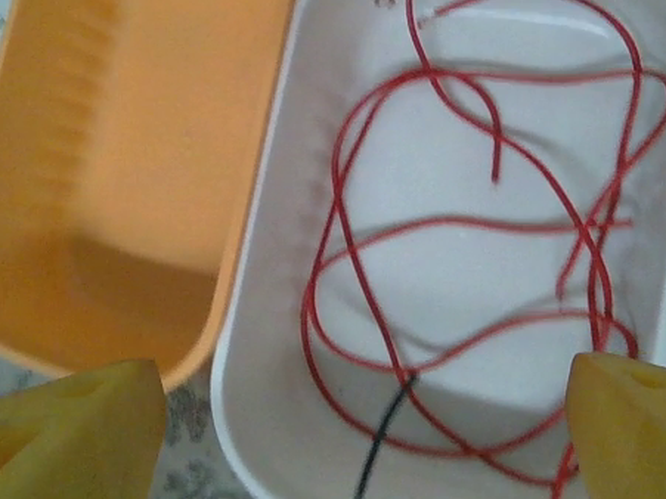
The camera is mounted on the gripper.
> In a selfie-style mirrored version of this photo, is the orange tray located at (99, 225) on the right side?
Yes.
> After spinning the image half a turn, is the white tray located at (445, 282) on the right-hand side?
No.
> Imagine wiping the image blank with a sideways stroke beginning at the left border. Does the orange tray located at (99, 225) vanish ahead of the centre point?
Yes.
